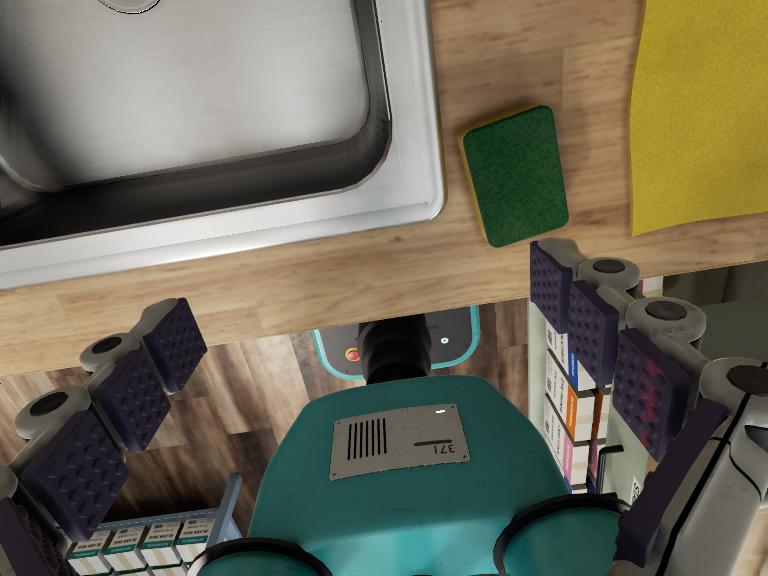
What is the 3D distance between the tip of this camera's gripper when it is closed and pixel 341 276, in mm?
243

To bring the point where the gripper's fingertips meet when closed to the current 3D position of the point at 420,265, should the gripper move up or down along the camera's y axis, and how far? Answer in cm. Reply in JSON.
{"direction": "up", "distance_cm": 2.4}

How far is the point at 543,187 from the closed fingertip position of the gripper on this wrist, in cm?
23.2

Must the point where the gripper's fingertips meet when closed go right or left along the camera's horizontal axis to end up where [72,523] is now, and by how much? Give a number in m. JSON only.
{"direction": "left", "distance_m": 0.057}

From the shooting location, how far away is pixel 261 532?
51.1 cm

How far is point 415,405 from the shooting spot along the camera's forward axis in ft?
2.03

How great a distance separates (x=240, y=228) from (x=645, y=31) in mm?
338

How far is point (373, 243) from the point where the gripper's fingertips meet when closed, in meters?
0.23

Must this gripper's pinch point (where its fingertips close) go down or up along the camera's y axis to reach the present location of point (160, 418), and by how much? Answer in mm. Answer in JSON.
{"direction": "down", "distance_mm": 34}

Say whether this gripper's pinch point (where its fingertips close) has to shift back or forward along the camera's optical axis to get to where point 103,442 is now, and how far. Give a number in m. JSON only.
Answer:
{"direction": "back", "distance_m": 0.049}

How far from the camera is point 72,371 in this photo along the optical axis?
1.53 m

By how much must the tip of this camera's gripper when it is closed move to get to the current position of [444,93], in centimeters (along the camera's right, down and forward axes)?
(5.3, -14.9, 17.4)

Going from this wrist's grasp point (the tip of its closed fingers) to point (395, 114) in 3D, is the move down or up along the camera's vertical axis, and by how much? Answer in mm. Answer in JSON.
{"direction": "up", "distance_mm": 135}

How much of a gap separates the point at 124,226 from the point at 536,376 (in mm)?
1306

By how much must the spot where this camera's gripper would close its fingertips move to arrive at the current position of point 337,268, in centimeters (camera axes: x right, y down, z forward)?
(-3.4, -2.1, 23.7)

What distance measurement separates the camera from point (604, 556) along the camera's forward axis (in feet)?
1.33

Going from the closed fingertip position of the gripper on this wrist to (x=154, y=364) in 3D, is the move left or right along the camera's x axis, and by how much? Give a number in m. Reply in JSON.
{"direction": "left", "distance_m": 0.061}

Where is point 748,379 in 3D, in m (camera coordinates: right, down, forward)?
(0.062, 0.016, 0.073)

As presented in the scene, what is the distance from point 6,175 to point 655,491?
66.9 cm

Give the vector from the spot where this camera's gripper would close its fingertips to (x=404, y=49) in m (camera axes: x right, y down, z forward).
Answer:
(0.023, -0.174, 0.158)
